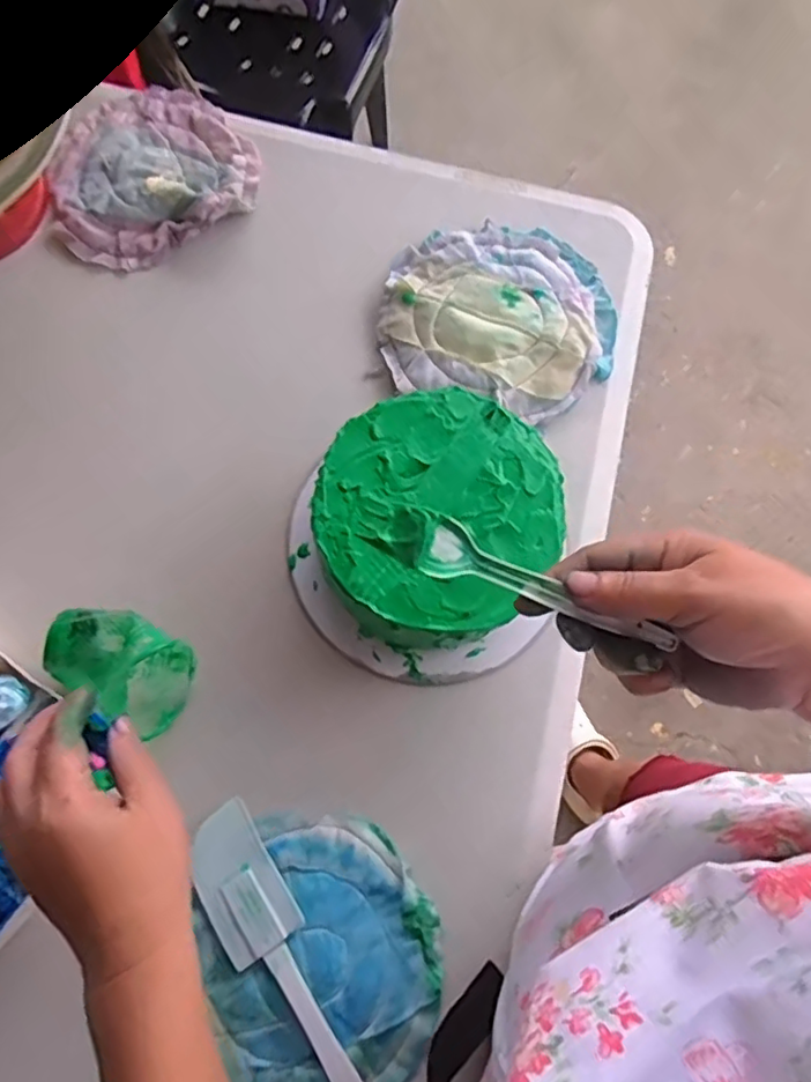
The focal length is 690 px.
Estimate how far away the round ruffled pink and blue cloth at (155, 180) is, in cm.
55.3
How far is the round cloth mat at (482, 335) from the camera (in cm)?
53.2
